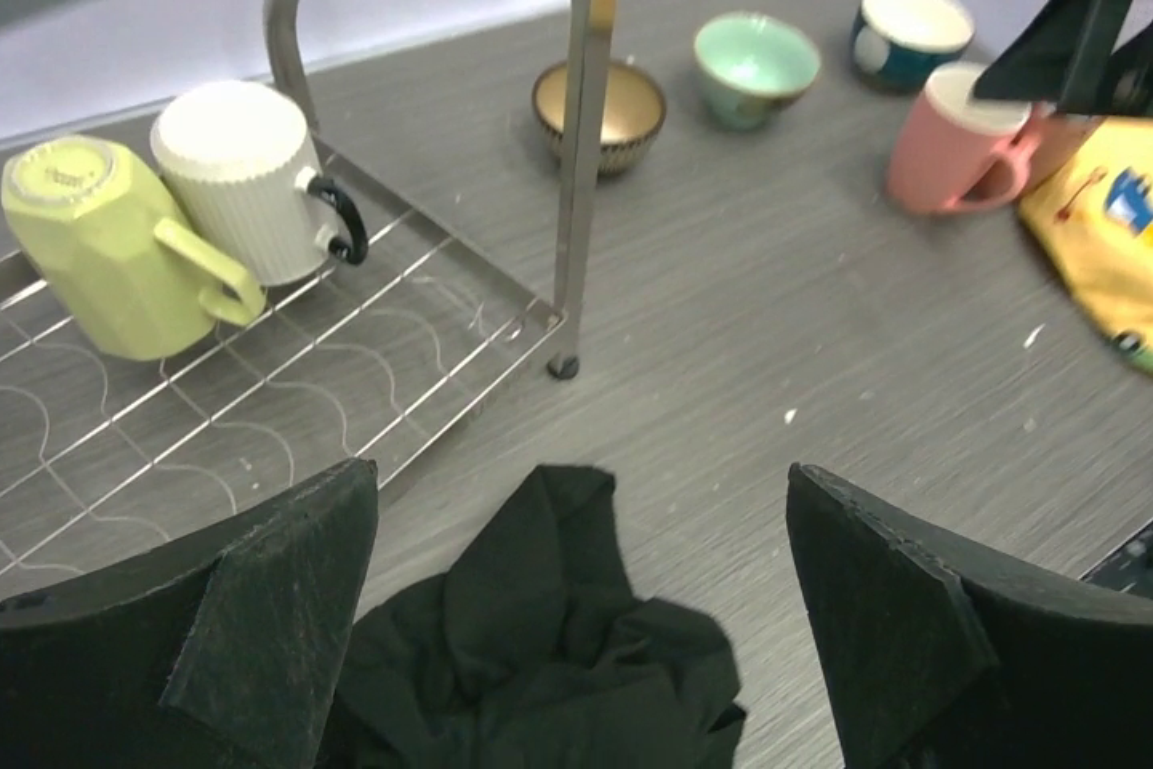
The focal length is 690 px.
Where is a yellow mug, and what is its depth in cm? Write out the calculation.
Pixel: (106, 241)
Endpoints: (63, 305), (174, 200)
Apparent size = sqrt((174 - 63)^2 + (305 - 200)^2) = 153 px
Real size: about 8.4 cm
Distance = focal length * real size / apparent size = 690 * 8.4 / 153 = 37.9 cm
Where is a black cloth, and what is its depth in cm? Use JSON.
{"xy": [537, 643], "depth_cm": 35.6}
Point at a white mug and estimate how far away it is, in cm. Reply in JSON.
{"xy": [242, 161], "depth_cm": 38.8}
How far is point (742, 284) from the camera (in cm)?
55.9
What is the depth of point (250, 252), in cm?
42.7
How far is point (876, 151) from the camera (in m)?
0.662
